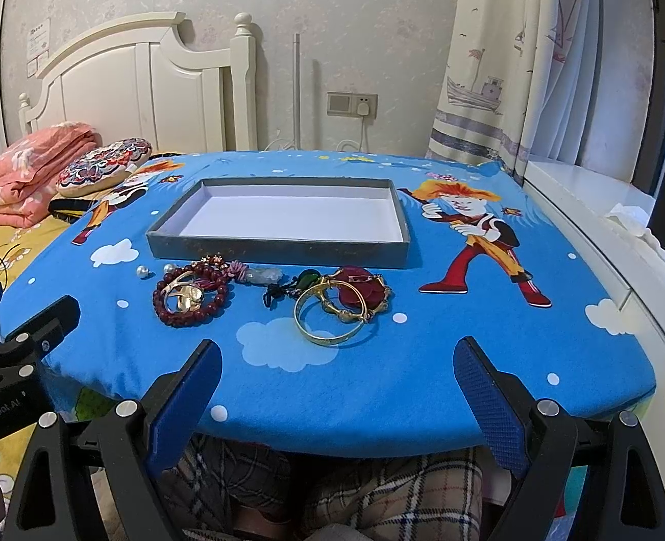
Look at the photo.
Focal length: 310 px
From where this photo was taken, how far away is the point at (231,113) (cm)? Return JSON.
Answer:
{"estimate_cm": 101.3}
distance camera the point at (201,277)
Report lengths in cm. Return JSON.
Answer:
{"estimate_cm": 30.1}
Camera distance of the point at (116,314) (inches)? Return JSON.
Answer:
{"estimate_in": 10.0}
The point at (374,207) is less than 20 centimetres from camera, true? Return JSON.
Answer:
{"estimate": false}
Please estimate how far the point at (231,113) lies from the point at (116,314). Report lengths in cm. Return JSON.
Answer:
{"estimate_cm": 99.3}
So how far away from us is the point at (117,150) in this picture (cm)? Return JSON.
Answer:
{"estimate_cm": 79.9}
